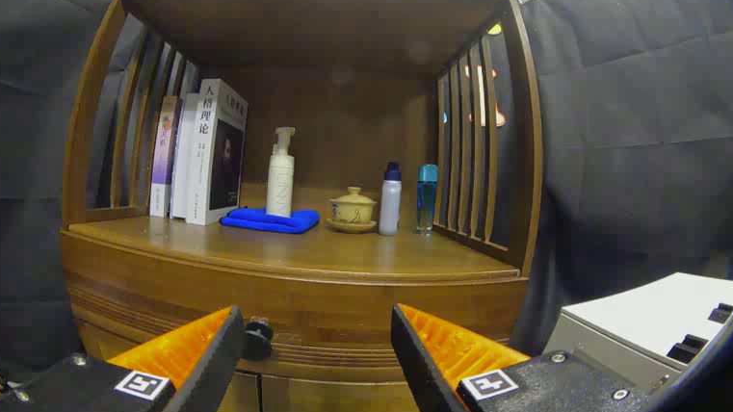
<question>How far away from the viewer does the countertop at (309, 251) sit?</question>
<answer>Somewhere near 35.9 centimetres.</answer>
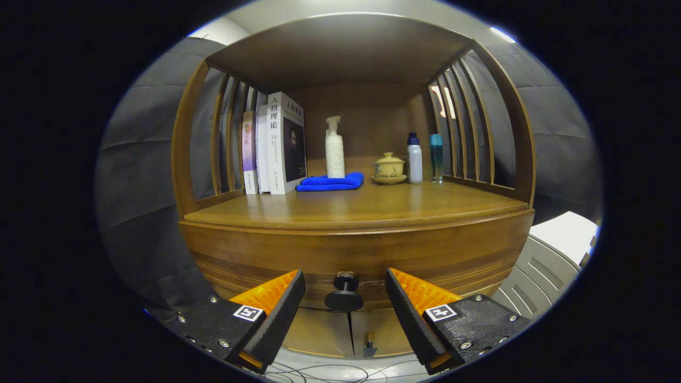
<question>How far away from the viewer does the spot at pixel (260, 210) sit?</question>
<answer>Somewhere near 22.8 centimetres.</answer>
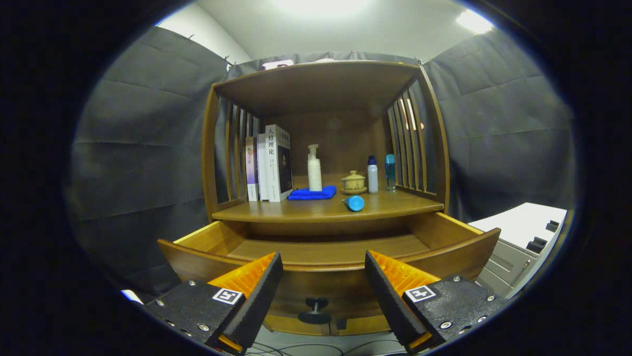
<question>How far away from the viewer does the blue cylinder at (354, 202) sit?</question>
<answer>Somewhere near 33.3 centimetres.</answer>
